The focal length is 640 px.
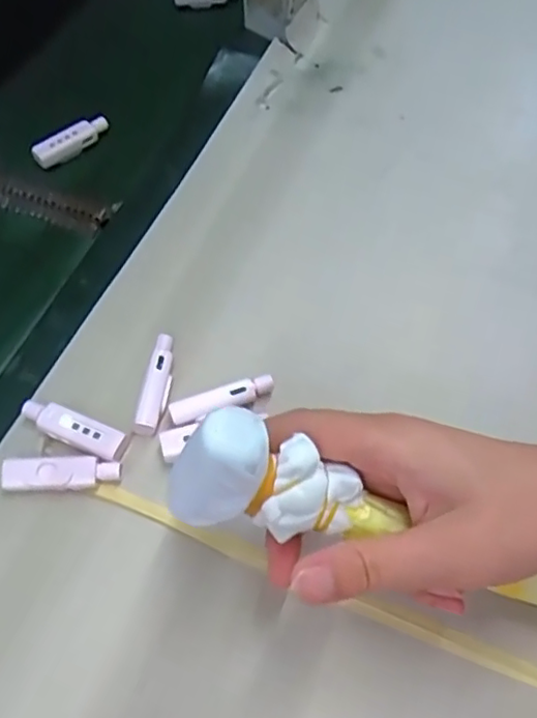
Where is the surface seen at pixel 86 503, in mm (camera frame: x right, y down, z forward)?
(-91, 72, 321)

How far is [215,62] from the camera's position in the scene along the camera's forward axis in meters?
0.488

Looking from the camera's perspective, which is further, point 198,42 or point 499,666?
point 198,42

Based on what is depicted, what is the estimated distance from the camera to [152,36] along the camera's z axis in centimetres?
54.0

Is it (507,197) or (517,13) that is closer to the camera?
(507,197)

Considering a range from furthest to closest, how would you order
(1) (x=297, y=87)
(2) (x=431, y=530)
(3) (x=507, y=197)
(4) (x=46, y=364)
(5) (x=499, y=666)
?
(1) (x=297, y=87) > (3) (x=507, y=197) > (4) (x=46, y=364) > (5) (x=499, y=666) > (2) (x=431, y=530)

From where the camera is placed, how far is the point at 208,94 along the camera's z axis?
47.7cm

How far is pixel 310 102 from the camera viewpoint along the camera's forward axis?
47.4 centimetres

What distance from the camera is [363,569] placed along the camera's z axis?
236 mm

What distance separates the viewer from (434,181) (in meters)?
0.451

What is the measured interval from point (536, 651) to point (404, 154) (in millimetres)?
326

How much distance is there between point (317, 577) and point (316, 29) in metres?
0.442

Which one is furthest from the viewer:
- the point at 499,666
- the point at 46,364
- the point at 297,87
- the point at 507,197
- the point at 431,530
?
the point at 297,87

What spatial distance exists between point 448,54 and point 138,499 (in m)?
0.413

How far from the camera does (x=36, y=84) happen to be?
0.624 meters

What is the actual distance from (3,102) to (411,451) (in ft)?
1.942

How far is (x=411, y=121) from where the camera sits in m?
0.463

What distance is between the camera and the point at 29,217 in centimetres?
43.6

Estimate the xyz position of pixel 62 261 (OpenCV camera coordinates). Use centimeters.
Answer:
(-13.5, -6.4, 42.0)

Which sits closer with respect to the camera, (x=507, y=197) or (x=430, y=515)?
(x=430, y=515)

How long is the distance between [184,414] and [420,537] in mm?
145

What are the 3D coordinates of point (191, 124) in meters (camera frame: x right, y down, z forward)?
(-0.055, -0.170, 0.460)

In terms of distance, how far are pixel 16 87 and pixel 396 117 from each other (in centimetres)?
40.2
